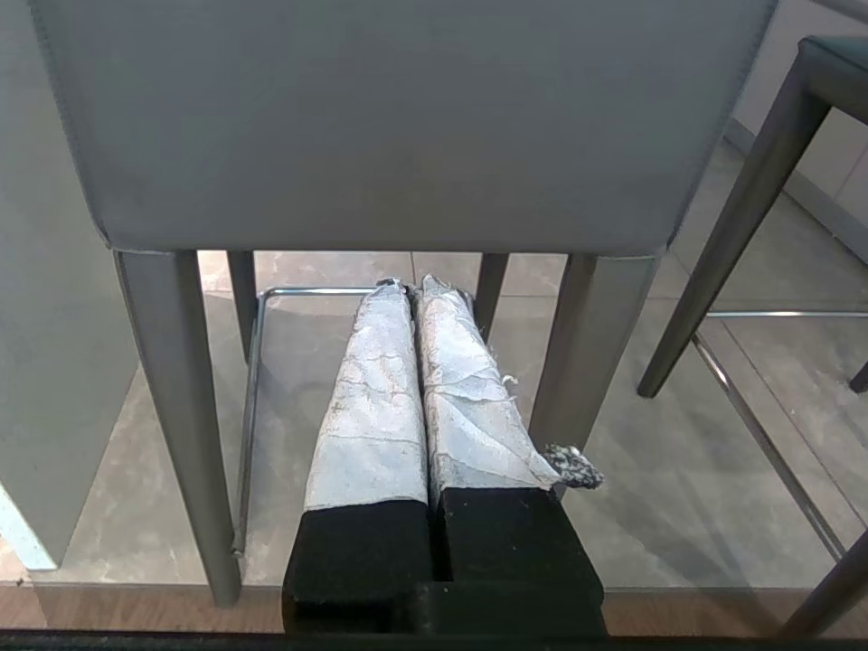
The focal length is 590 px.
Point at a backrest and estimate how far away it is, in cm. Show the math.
Location: (438, 125)
Endpoints: (66, 127), (722, 127)
Apparent span = 722 - 66 = 656 px
Physical span: about 35.8 cm
Distance from the camera = focal length * physical span / apparent span = 590 * 35.8 / 656 = 32.2 cm
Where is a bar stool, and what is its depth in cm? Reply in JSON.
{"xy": [859, 75], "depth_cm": 56.9}
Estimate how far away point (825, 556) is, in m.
0.784
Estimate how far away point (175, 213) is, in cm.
35.3
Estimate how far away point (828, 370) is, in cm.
103.6
